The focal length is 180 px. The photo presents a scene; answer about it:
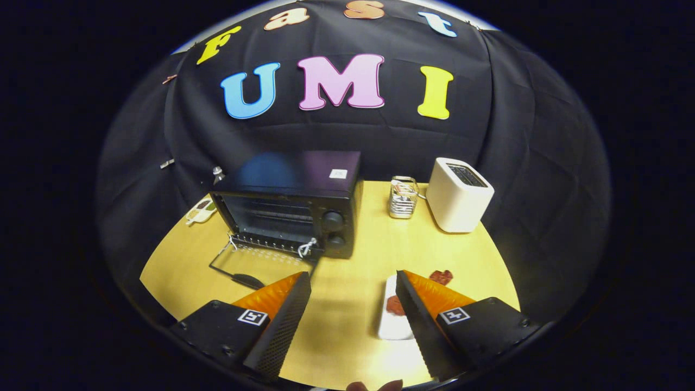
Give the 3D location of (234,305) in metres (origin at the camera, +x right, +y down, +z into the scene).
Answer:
(-0.066, 0.066, 0.065)

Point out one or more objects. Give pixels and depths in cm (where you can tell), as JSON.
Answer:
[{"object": "white plate", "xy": [392, 326], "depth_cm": 21.8}, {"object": "yellow worktop", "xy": [347, 326], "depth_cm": 23.7}, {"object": "food", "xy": [395, 304], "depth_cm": 23.6}, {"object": "toaster oven", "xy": [291, 203]}]

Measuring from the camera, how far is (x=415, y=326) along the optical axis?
7.7cm

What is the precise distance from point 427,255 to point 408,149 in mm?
544

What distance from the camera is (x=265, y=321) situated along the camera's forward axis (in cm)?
6.0

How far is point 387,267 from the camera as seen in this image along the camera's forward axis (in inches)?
13.69

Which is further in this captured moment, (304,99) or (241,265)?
(304,99)

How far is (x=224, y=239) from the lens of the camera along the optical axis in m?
0.409

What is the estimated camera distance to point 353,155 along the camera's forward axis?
16.37 inches

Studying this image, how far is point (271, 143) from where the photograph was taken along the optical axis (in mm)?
715

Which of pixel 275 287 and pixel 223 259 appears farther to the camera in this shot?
pixel 223 259

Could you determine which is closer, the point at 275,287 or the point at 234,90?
the point at 275,287

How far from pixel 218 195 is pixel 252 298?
0.353m

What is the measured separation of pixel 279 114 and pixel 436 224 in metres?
0.764

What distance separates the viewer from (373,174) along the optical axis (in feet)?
2.627

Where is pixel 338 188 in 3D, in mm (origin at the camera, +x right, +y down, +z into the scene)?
(-23, -26, 290)

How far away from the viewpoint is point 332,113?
0.636 metres

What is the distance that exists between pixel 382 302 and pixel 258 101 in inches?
36.12
